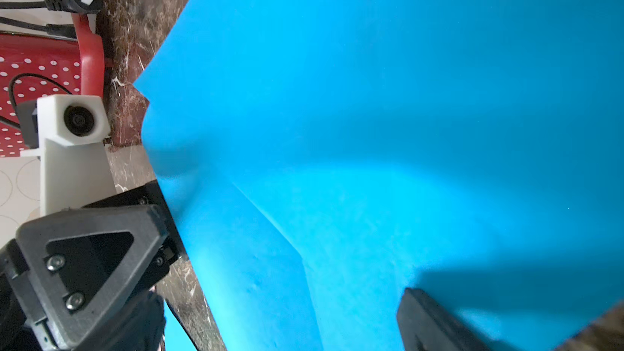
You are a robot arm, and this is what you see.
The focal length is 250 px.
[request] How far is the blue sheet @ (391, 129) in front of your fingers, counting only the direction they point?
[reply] 0.024 meters
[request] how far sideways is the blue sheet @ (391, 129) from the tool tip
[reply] Right by 0.039 meters
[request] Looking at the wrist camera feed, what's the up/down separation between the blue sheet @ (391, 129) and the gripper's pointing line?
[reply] Up by 0.056 meters
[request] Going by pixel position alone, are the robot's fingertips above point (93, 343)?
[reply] Yes
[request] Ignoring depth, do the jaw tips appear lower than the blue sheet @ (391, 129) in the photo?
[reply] Yes
